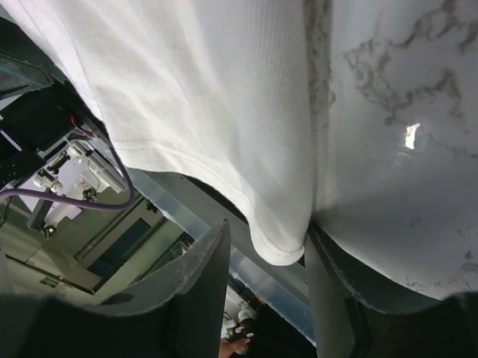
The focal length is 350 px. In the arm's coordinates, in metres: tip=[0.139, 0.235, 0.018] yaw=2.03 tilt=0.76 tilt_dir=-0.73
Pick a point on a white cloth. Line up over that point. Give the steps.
White cloth: at (185, 54)
Spot straight below the gripper: (267, 229)
Gap right in the image ~ -0.036 m
Gap up in the image ~ 0.069 m
Image right, in the arm's axes = (cos(yaw), sin(yaw)) = (cos(2.03), sin(2.03)) = (-0.443, 0.896)
Image up, in the arm's axes = (-sin(yaw), cos(yaw)) = (-0.896, -0.443)
Move = gap right * image right + gap up * image up = -0.036 * (-0.443, 0.896) + 0.069 * (-0.896, -0.443) = (-0.046, -0.063) m
Goal = tip + move = (0.139, 0.235) + (-0.046, -0.063) = (0.093, 0.172) m
Length of the move = sqrt((-0.046)**2 + (-0.063)**2) = 0.078 m
Lined up already (within 0.02 m)? 0.078 >= 0.02, so no
